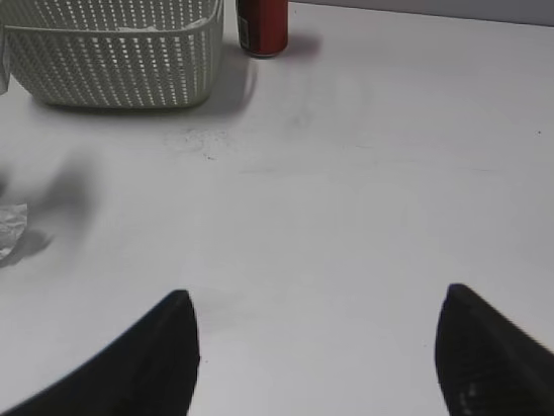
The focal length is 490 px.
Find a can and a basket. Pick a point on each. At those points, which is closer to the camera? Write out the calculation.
Can: pixel (262, 26), depth ≈ 52.2 cm
Basket: pixel (112, 60), depth ≈ 42.2 cm
Compare the depths: 42.2 < 52.2
Closer: basket
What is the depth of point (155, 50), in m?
0.42
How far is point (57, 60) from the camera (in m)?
0.42
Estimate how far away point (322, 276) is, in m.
0.37
